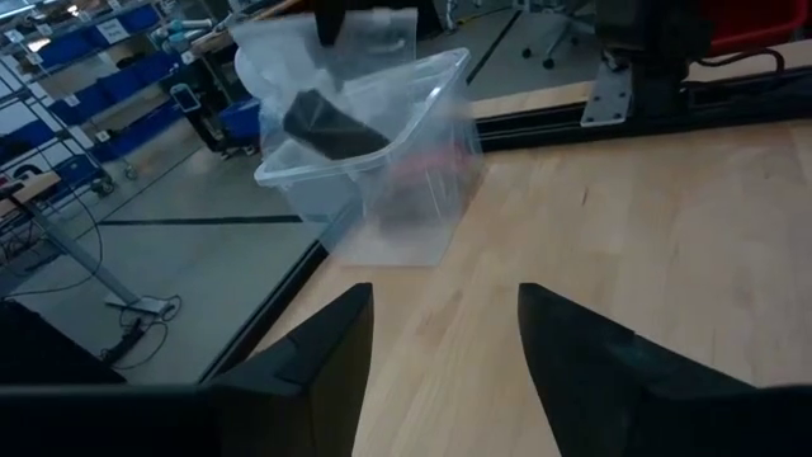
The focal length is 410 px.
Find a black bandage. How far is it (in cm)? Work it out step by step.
Location: (333, 127)
Edges: (320, 152), (346, 114)
Apparent span = √((346 − 320)² + (152 − 114)²) = 46 px
Real span ≈ 4.4 cm
Distance = focal length × real span / apparent span = 410 × 4.4 / 46 = 39.2 cm
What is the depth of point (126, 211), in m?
3.929
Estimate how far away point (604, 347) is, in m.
0.070
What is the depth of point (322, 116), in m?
0.385
